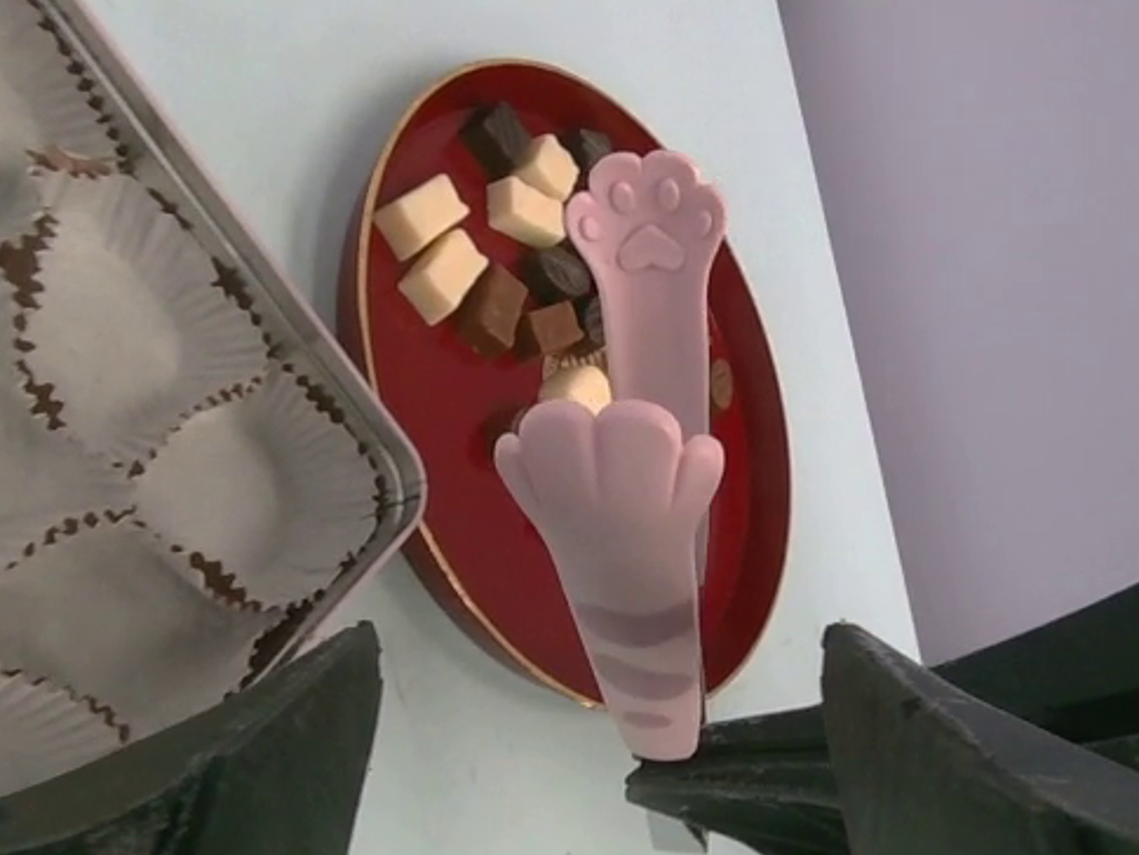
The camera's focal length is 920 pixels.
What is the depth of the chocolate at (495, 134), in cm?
37.6
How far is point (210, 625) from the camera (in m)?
0.248
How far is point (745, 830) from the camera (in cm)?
20.4
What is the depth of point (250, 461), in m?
0.278
